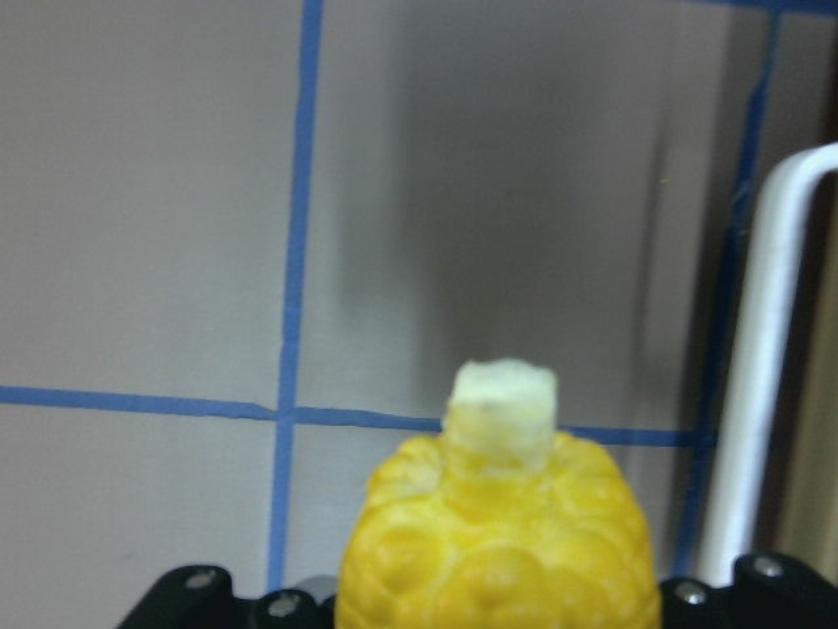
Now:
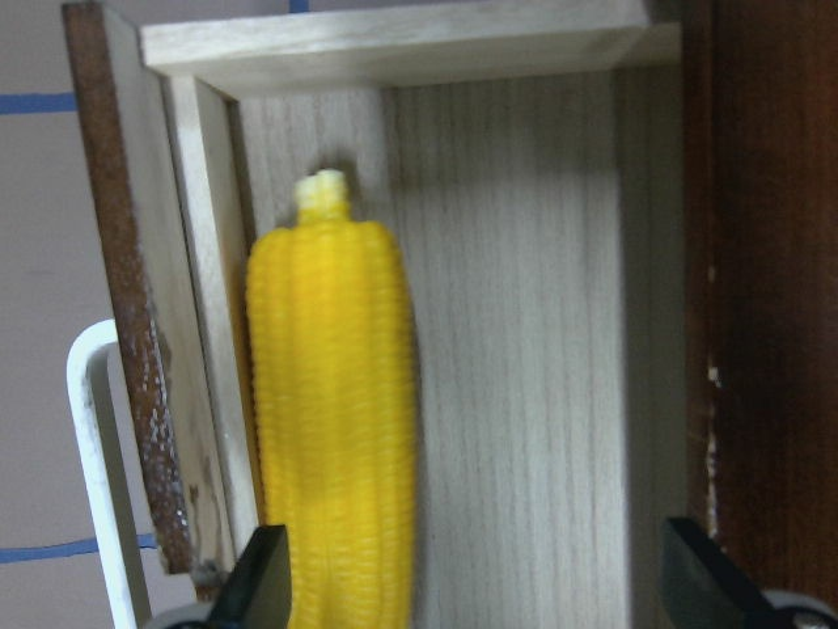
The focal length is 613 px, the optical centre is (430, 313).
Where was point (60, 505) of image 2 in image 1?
[419, 385]
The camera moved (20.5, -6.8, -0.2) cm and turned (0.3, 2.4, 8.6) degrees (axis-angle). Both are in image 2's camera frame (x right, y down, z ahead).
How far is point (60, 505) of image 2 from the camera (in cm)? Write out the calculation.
Match in image 1: (419, 385)
Lens distortion: small
Without the rotation = (419, 385) rotated by (-0.3, -2.4, -8.6) degrees = (405, 391)
Disparity in x = 405 − 60 = 345 px
Pixels from centre = 405 − 430 = -25 px
Depth = (focal length × move right − pixels from centre × move ahead) ÷ disparity = (613 × 20.5 − (-25) × (-0.2)) ÷ 345 = (12566.5 − 5) ÷ 345 = 12561.5 ÷ 345 = 36.4 cm
